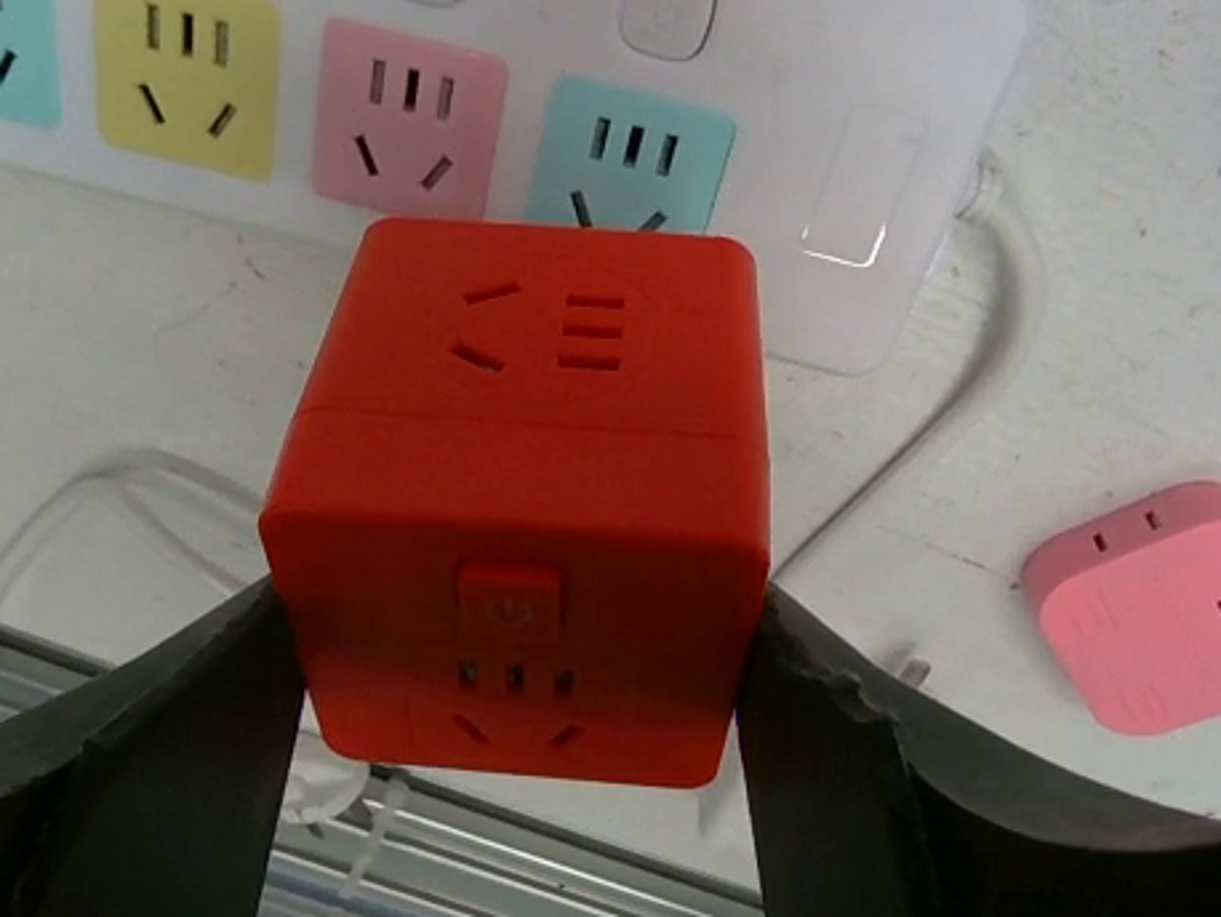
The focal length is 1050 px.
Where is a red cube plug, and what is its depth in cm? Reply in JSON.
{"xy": [515, 518], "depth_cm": 11.7}
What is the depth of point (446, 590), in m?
0.124
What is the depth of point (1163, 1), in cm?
19.5
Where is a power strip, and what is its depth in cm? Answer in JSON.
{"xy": [307, 33], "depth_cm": 18.5}
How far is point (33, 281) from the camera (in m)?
0.256
